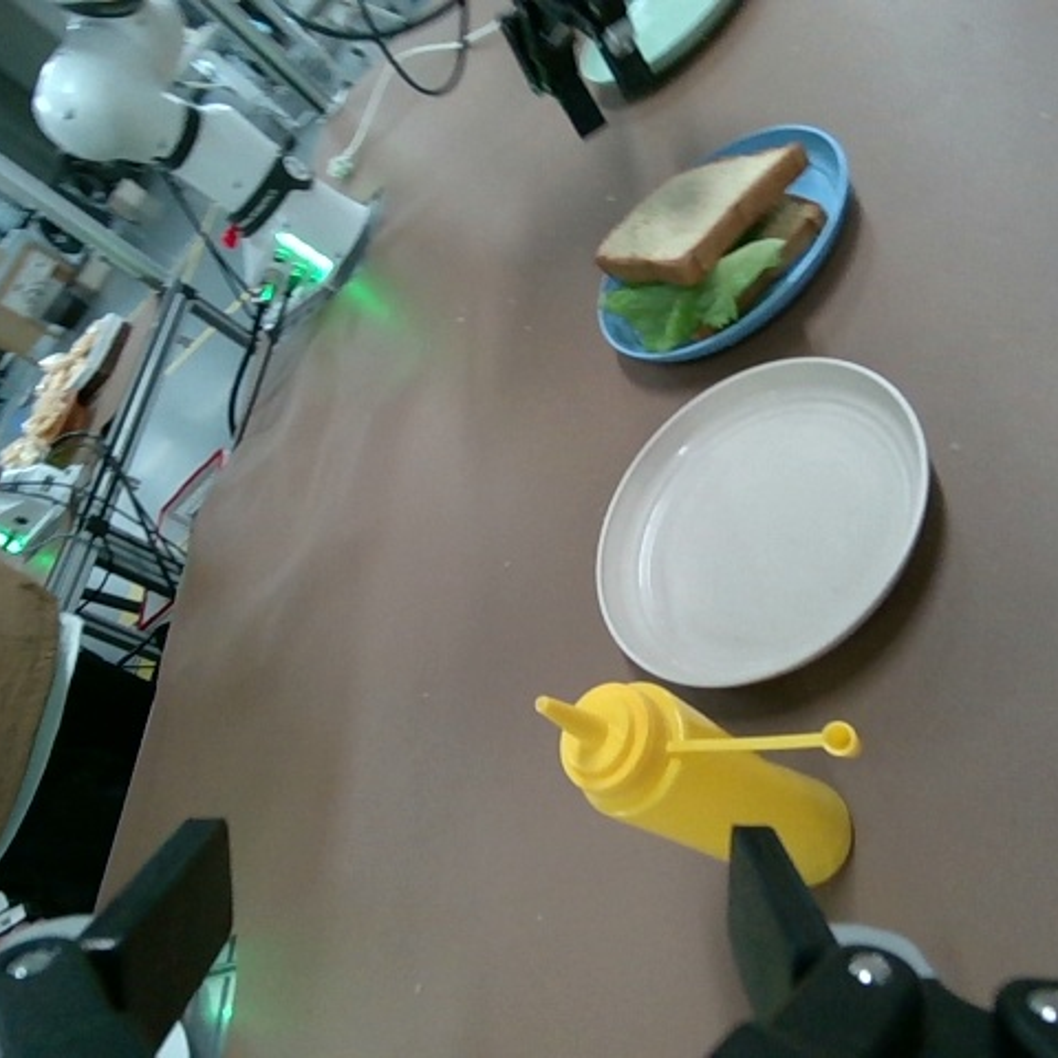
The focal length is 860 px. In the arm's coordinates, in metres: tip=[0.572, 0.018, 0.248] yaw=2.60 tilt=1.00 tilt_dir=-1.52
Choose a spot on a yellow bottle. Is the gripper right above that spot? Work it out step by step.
Yellow bottle: at (686, 799)
Spot straight below the gripper: (954, 996)
Gap right in the picture ≈ -0.027 m
Gap up in the picture ≈ 0.048 m
Picture right, in the arm's axes = (cos(yaw), sin(yaw)) = (cos(2.60), sin(2.60)) = (-0.857, 0.516)
Picture up, in the arm's axes = (-sin(yaw), cos(yaw)) = (-0.516, -0.857)
Move = gap right * picture right + gap up * picture up = -0.027 * (-0.857, 0.516) + 0.048 * (-0.516, -0.857) = (-0.002, -0.055) m
New position = tip + move = (0.572, 0.018) + (-0.002, -0.055) = (0.570, -0.037) m
Distance to move = sqrt((-0.002)^2 + (-0.055)^2) = 0.055 m
Lined up (within 0.02 m)? 0.055 >= 0.02, so no
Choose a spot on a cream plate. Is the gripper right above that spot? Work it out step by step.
Cream plate: at (765, 516)
Spot straight below the gripper: (954, 996)
Gap right in the picture ≈ -0.030 m
Gap up in the picture ≈ 0.241 m
Picture right, in the arm's axes = (cos(yaw), sin(yaw)) = (cos(2.60), sin(2.60)) = (-0.857, 0.516)
Picture up, in the arm's axes = (-sin(yaw), cos(yaw)) = (-0.516, -0.857)
Move = gap right * picture right + gap up * picture up = -0.030 * (-0.857, 0.516) + 0.241 * (-0.516, -0.857) = (-0.099, -0.222) m
New position = tip + move = (0.572, 0.018) + (-0.099, -0.222) = (0.473, -0.204) m
Distance to move = sqrt((-0.099)^2 + (-0.222)^2) = 0.243 m
Lined up (within 0.02 m)? 0.243 >= 0.02, so no
